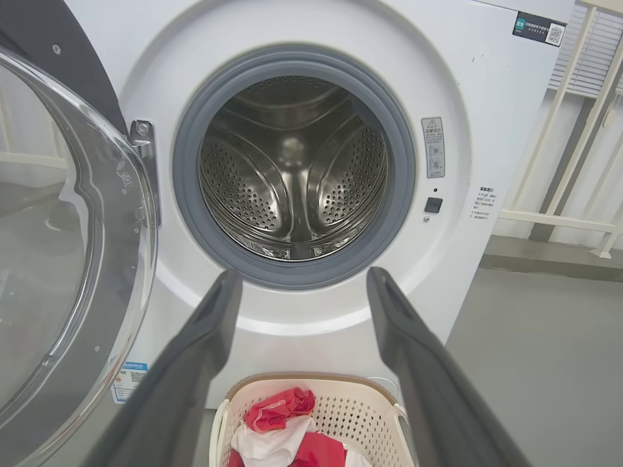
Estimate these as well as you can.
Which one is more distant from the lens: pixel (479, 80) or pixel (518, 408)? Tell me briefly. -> Of the pair pixel (479, 80) and pixel (518, 408), the one farther out is pixel (518, 408).
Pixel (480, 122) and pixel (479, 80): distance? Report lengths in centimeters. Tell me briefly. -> Pixel (480, 122) and pixel (479, 80) sit about 4.8 centimeters from each other.
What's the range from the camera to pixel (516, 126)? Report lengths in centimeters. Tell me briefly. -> Looking through the camera, pixel (516, 126) is about 39.3 centimeters away.
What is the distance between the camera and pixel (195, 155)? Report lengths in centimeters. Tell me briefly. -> Seen from the camera, pixel (195, 155) lies at a depth of 41.3 centimeters.
